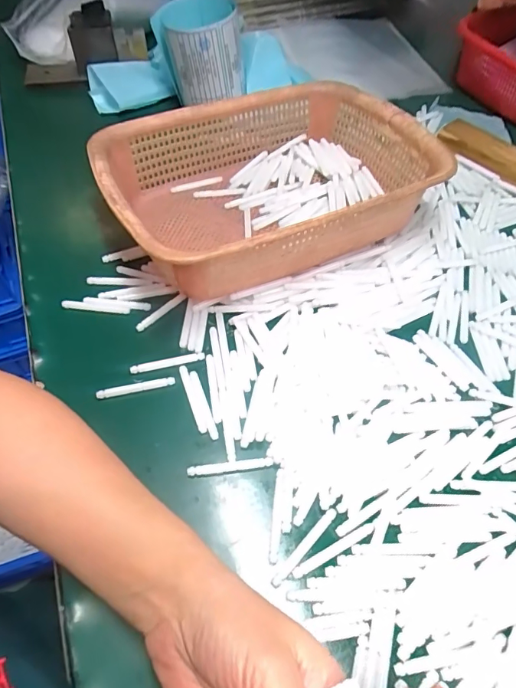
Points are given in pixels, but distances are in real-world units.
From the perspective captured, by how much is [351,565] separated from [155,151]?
1.314ft

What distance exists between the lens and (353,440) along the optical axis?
319 millimetres

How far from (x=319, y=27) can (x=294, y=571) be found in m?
0.750

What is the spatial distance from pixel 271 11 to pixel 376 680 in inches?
33.44

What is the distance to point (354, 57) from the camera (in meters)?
0.668

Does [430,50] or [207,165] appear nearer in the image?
[207,165]

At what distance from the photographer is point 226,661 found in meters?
0.187

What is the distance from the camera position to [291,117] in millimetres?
488

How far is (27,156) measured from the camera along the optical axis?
23.23 inches

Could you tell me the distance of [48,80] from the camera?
0.603m

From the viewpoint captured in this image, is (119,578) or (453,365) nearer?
(119,578)

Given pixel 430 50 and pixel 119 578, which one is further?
pixel 430 50

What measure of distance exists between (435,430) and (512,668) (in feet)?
0.451

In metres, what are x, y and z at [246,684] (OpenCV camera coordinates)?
(-0.005, 0.137, 0.182)

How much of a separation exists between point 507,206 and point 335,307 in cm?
23.2

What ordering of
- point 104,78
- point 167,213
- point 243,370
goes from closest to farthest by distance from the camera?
point 243,370 < point 167,213 < point 104,78

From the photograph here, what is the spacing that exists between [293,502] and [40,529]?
15.1cm

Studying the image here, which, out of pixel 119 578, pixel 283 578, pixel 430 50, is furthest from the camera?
pixel 430 50

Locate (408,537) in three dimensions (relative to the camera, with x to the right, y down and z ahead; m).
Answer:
(0.094, 0.121, 0.284)

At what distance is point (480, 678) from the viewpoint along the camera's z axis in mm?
240

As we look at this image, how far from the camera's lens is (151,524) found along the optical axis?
24.0 centimetres

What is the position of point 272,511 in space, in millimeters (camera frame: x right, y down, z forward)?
(9, 109, 295)

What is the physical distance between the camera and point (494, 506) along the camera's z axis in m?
0.295
